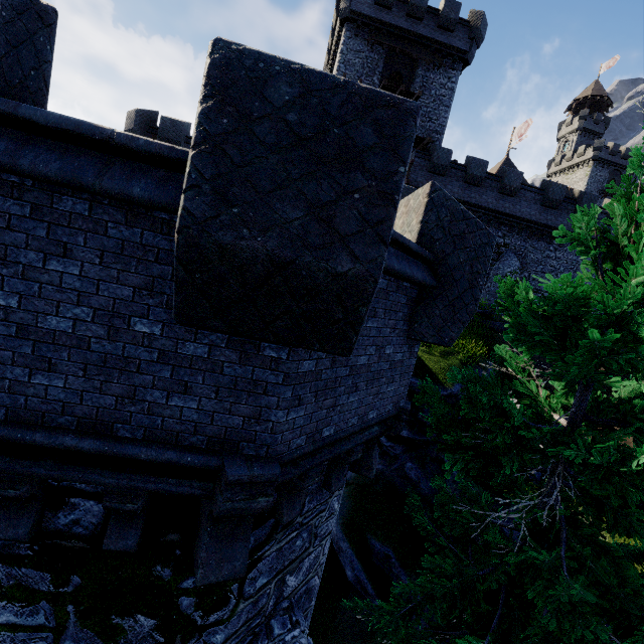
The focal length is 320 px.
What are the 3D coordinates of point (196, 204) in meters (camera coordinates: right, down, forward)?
(-0.78, -0.73, 2.00)

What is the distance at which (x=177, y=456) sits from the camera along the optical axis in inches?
111

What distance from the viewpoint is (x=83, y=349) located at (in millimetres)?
2709

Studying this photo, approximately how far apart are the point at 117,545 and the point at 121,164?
3578 millimetres

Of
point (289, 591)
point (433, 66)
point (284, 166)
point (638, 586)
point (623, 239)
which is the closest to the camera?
point (284, 166)

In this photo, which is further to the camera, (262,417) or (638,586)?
(638,586)

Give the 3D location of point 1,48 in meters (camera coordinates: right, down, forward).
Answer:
(-2.35, -2.00, 2.36)

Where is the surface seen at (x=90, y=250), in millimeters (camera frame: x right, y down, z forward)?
(-1875, -582, 2604)

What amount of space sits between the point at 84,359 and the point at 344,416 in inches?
108

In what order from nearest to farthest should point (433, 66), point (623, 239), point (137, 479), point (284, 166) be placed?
point (284, 166) < point (137, 479) < point (623, 239) < point (433, 66)

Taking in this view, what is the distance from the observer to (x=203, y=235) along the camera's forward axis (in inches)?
80.2

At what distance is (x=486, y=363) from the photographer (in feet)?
50.7

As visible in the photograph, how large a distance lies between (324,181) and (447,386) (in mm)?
12277

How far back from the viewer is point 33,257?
101 inches

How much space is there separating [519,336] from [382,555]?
10.2m

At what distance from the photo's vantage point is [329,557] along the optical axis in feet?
41.2

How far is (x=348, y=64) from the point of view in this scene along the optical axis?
24.9 metres

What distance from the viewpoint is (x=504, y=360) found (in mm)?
6832

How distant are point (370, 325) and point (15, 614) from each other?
195 inches

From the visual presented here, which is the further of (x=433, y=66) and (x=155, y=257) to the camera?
(x=433, y=66)

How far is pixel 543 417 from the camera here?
5.16 m

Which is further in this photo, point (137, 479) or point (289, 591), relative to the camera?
point (289, 591)

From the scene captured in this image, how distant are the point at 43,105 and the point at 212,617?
5.65m
